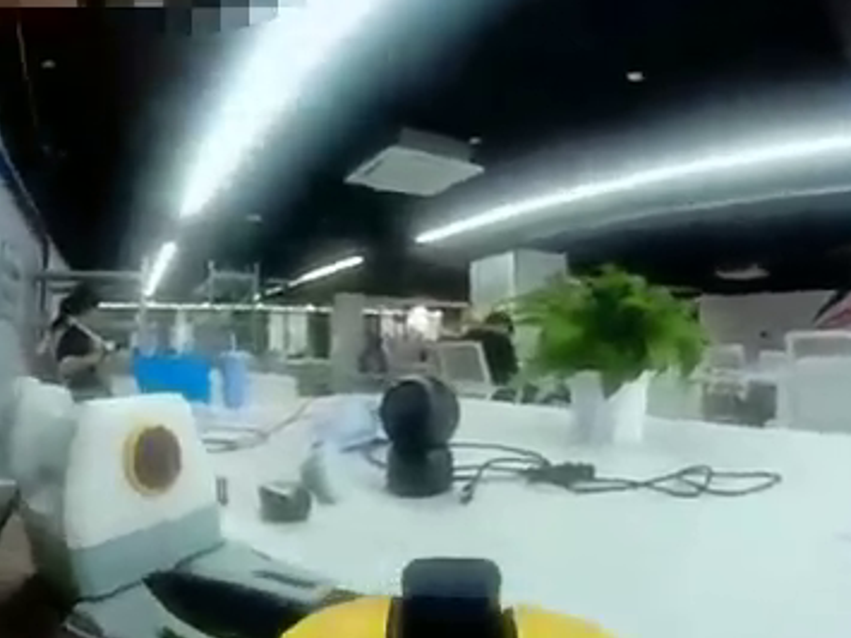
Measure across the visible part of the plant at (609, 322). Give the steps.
Actual span ≈ 19.6 cm
Edge pixels: (595, 273), (626, 382)
Apparent span = √((626 − 595)² + (382 − 273)²) = 113 px
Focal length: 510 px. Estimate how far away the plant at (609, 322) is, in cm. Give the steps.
Distance = focal length × actual span / apparent span = 510 × 19.6 / 113 = 88.5 cm
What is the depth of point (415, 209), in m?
5.015
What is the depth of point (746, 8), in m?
1.927
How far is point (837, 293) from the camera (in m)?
4.180
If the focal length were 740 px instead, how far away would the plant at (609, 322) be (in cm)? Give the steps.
Distance = focal length × actual span / apparent span = 740 × 19.6 / 113 = 128.4 cm
